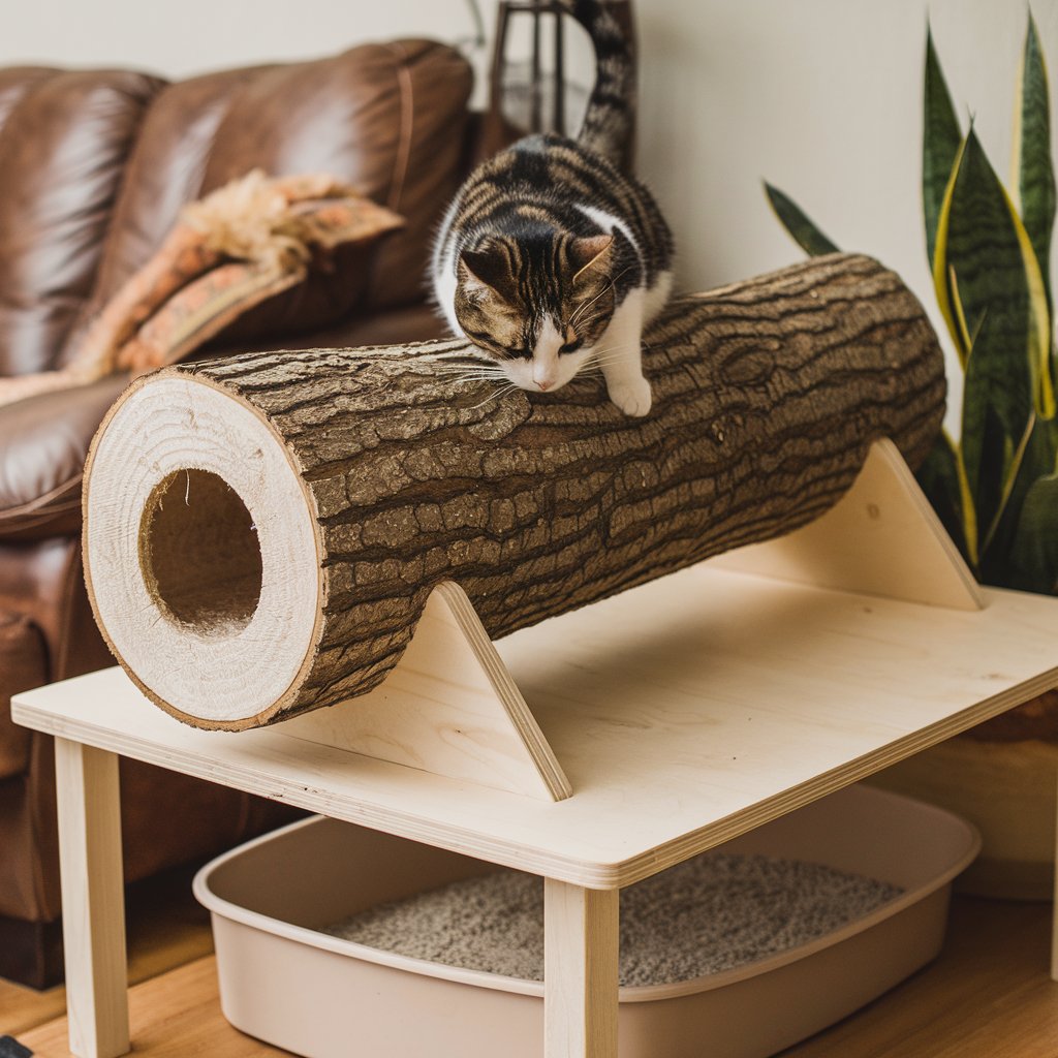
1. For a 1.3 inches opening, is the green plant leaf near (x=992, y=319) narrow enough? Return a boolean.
False
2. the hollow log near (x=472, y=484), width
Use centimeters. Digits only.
19.8
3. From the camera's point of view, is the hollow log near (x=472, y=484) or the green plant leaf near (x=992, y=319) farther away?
green plant leaf
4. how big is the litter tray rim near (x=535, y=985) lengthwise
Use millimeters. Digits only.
546
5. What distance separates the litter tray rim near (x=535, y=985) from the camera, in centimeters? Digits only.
149.6
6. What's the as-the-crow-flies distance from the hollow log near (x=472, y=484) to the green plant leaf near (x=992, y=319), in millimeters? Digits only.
660
